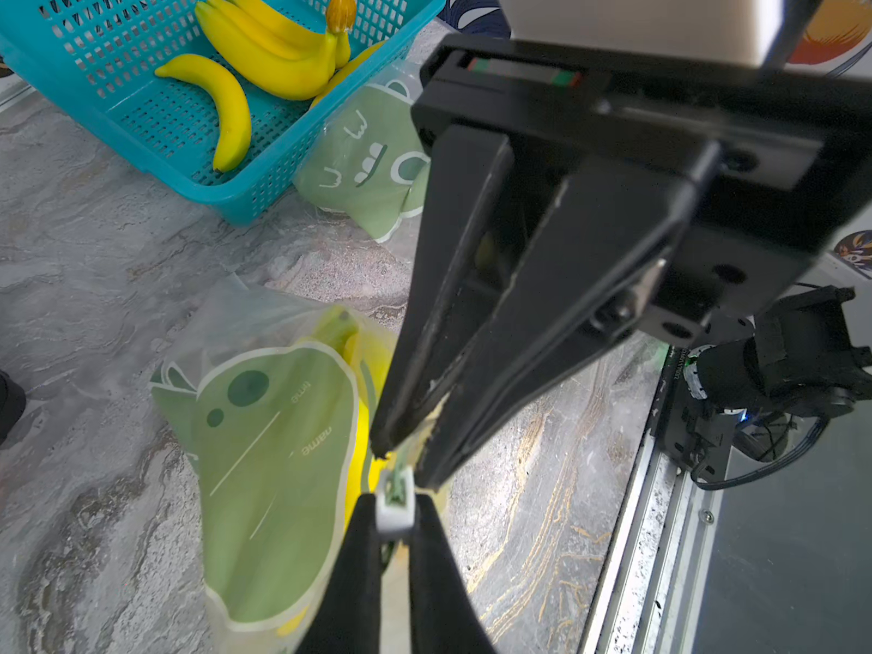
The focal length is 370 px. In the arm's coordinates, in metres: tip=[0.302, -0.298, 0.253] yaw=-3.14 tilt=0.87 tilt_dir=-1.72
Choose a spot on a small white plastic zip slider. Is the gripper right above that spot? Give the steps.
Small white plastic zip slider: pixel (395, 503)
Where the gripper would land: (399, 516)
Error right in the picture ≈ -0.002 m
Error up in the picture ≈ 0.004 m
Picture right, in the arm's axes = (cos(yaw), sin(yaw)) = (cos(-3.14), sin(-3.14)) = (-1.000, -0.002)
Picture up, in the arm's axes = (-sin(yaw), cos(yaw)) = (0.002, -1.000)
Move = error right × picture right + error up × picture up = -0.002 × (-1.000, -0.002) + 0.004 × (0.002, -1.000) = (0.002, -0.004) m
New position = tip + move = (0.302, -0.298) + (0.002, -0.004) = (0.304, -0.302) m
Distance to move = √(0.002² + (-0.004)²) = 0.004 m
Lined up (within 0.02 m)? 0.004 < 0.02, so yes
